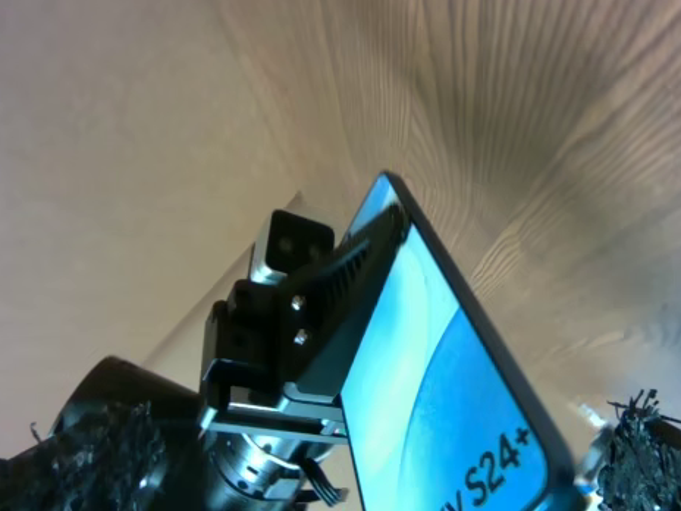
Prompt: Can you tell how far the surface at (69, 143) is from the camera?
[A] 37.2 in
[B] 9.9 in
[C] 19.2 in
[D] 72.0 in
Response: [C] 19.2 in

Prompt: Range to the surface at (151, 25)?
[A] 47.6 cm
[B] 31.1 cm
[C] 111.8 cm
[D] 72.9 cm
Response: [A] 47.6 cm

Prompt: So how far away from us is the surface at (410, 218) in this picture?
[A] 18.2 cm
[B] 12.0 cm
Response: [A] 18.2 cm

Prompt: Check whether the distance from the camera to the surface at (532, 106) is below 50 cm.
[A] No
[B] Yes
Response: [B] Yes

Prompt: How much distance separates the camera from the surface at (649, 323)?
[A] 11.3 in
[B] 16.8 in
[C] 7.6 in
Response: [B] 16.8 in

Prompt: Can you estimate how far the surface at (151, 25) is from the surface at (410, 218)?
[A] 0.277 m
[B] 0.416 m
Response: [B] 0.416 m

